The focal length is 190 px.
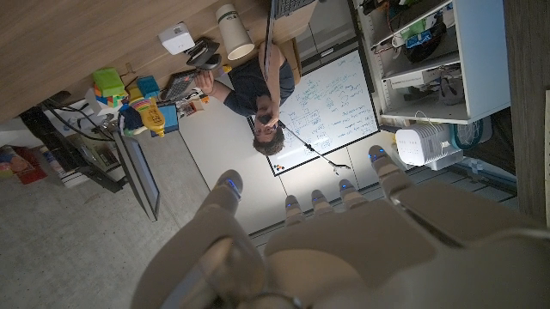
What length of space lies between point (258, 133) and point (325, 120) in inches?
40.20

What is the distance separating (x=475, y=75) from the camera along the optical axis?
3.556 feet

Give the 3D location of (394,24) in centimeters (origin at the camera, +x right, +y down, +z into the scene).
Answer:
(111.5, -121.2, 179.7)

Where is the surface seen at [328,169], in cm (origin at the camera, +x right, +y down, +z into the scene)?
(65.9, 6.4, 237.6)

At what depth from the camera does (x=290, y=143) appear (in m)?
2.052

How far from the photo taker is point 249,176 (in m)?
2.397

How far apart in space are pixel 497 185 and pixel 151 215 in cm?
265.1

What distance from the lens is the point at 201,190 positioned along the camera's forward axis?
2279 millimetres

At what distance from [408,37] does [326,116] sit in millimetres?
829

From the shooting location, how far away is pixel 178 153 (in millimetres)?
2081

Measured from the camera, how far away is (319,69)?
6.078 feet

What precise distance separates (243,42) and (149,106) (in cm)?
57.8

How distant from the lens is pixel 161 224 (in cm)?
152.3

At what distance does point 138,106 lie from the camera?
0.779 meters

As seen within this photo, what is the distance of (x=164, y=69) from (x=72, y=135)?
613mm

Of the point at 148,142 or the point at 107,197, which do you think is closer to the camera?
the point at 107,197

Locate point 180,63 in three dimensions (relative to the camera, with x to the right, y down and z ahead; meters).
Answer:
(-0.373, -0.364, 0.747)

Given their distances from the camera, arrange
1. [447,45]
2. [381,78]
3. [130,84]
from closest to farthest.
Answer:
[130,84]
[447,45]
[381,78]

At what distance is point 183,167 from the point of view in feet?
6.801

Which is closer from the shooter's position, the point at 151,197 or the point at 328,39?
the point at 151,197

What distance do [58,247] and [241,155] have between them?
161.9 centimetres

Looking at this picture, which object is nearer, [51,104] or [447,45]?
[51,104]

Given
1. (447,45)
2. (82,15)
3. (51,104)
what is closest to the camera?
(82,15)
